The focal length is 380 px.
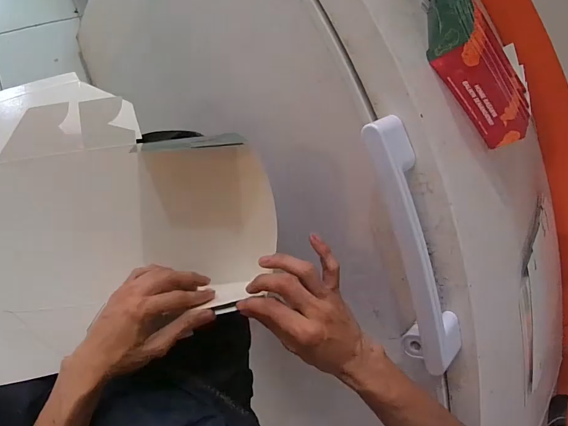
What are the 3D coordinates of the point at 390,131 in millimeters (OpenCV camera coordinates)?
(107, -76, 355)

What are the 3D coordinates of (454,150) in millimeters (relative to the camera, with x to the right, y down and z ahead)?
(198, -65, 397)

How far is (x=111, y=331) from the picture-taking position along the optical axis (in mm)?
314

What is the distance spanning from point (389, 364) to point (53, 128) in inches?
17.34

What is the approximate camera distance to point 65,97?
0.346 metres

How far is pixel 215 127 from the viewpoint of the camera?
22.28 inches

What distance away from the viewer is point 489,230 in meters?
0.431

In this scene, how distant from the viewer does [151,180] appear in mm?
390

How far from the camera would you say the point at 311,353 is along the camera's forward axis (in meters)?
0.345

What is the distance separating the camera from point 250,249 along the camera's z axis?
0.439m

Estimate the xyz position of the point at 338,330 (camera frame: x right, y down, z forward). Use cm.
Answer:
(5.7, 11.2, 35.5)

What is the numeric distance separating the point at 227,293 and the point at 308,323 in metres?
0.101

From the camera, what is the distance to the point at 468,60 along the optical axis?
37.2 cm

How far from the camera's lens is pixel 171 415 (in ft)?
1.143
